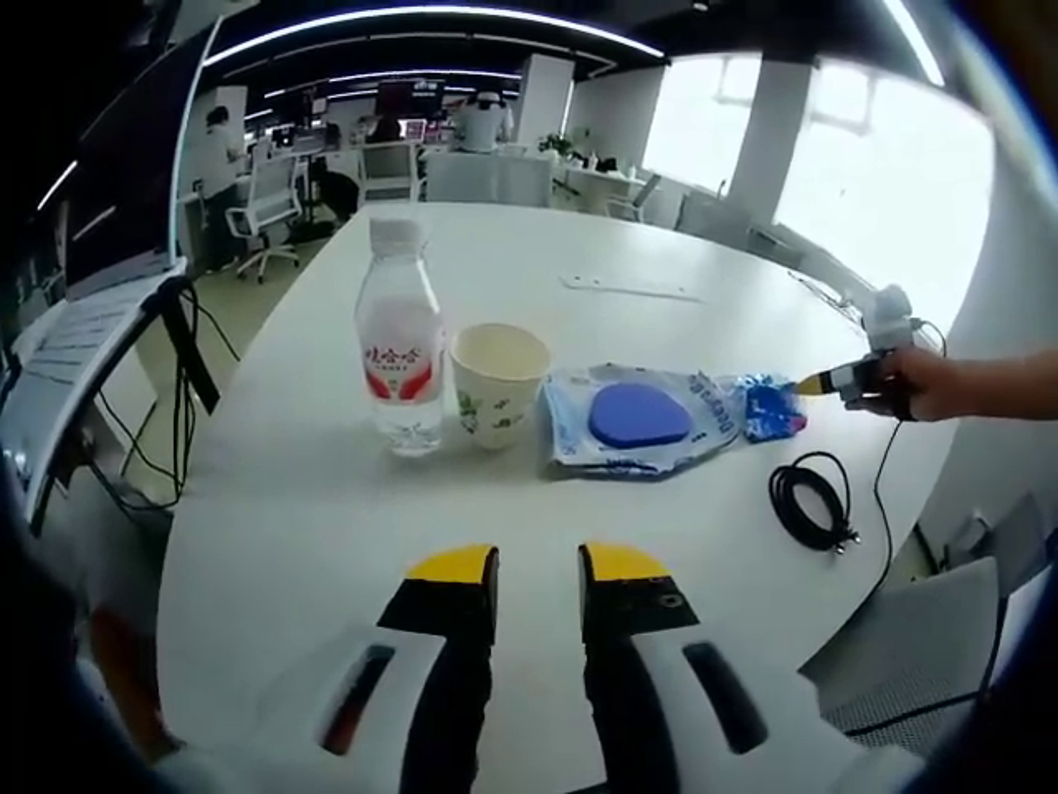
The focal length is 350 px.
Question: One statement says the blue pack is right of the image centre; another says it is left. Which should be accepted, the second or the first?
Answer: The first

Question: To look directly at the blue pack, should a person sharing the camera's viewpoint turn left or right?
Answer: Right

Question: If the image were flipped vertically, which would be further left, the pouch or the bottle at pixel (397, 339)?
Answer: The bottle

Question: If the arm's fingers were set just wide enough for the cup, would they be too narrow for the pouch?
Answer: Yes

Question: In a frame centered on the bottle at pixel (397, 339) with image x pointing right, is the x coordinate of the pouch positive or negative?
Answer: Positive

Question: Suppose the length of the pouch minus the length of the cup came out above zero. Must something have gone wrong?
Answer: No

